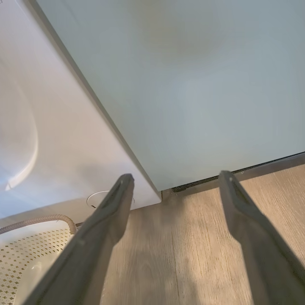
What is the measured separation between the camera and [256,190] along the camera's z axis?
490 mm

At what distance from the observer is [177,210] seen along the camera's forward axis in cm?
53.7

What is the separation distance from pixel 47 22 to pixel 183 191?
1.513 feet

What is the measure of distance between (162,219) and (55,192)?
26.0cm

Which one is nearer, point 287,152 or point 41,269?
point 287,152

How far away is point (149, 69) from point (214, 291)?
42.3 centimetres

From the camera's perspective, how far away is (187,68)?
27.7cm

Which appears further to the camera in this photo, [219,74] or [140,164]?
[140,164]

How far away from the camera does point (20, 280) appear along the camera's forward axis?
57.4 cm

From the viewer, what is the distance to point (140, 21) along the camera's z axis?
0.236 metres

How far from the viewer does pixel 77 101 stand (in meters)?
0.312

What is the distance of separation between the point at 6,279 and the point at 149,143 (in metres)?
0.524

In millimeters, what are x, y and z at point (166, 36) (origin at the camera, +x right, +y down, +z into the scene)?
(17, -140, 248)

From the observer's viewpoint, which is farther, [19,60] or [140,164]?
[140,164]

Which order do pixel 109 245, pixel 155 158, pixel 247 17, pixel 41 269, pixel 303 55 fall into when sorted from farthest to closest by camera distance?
pixel 41 269 → pixel 155 158 → pixel 303 55 → pixel 247 17 → pixel 109 245

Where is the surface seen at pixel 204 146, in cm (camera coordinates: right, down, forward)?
(9.9, -1.2, 39.0)

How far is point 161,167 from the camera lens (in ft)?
1.416

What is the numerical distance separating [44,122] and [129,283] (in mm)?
383

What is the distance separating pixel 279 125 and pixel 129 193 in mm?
366

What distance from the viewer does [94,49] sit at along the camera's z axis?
0.259 meters

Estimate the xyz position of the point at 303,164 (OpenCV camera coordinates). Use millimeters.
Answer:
(389, 31, 488)

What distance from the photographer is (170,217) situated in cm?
53.2

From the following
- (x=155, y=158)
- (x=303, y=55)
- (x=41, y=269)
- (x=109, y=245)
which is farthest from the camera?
(x=41, y=269)
